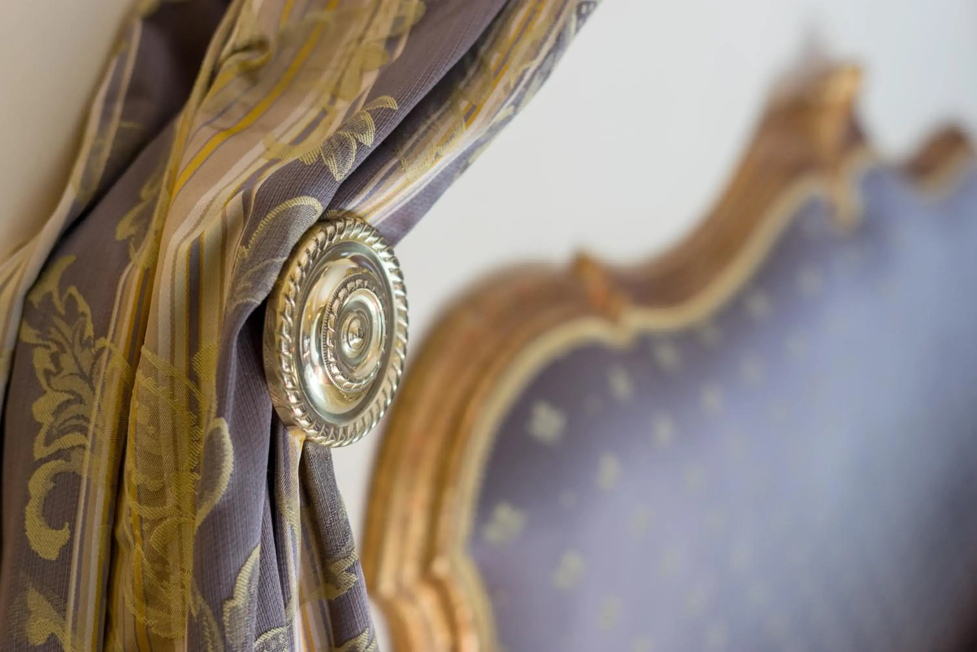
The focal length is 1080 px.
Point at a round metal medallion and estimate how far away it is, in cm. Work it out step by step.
Position in the image: (336, 331)
Edge pixels: (324, 445), (348, 218)
Span in the image = sqrt((348 - 324)**2 + (445 - 218)**2) = 228 px
Actual span ~ 9.0 cm
Distance from the camera = focal length * actual span / span in the image = 1080 * 9.0 / 228 = 42.6 cm
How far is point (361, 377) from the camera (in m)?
0.445
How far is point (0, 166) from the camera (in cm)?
43.9
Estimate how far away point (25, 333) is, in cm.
43.4
